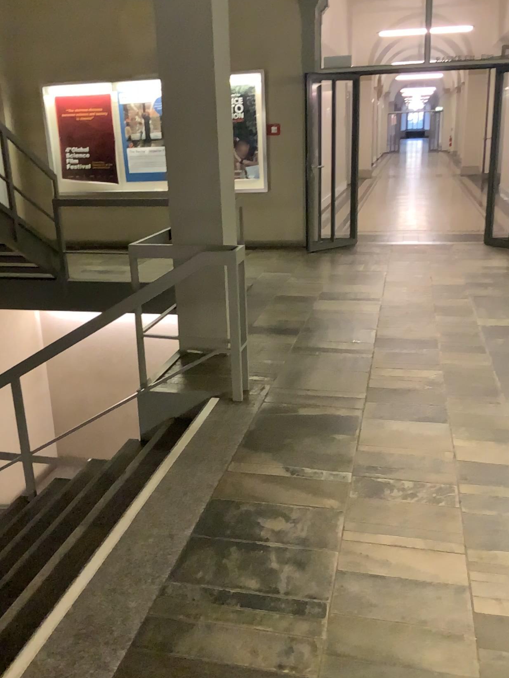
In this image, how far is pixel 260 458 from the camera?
320 centimetres

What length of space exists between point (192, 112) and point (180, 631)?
3213mm

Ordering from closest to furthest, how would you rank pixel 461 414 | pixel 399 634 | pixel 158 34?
pixel 399 634 < pixel 461 414 < pixel 158 34

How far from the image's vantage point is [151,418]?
4.04m

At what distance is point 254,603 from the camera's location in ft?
7.28

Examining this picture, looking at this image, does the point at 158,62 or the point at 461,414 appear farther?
the point at 158,62

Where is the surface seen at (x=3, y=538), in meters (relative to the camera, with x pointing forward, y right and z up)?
(3.59, -1.37, -1.09)

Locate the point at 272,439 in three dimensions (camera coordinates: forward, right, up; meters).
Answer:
(3.39, 0.09, -0.52)

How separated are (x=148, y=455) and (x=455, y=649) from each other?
6.59 ft

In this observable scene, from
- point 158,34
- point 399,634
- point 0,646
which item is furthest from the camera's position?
point 158,34

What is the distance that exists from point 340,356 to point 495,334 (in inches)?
47.3

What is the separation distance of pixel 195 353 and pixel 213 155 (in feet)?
4.32

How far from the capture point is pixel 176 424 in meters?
3.98

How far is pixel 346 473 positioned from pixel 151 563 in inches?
40.1

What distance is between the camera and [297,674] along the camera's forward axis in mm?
1930

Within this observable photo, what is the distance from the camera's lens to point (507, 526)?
2585 millimetres

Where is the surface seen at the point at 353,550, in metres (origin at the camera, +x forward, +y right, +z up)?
(2.48, 0.37, -0.79)

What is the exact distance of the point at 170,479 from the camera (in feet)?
9.93

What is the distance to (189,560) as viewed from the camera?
2.45 metres

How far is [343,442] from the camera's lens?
333 cm

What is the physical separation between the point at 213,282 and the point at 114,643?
278cm

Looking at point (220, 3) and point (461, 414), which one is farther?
point (220, 3)
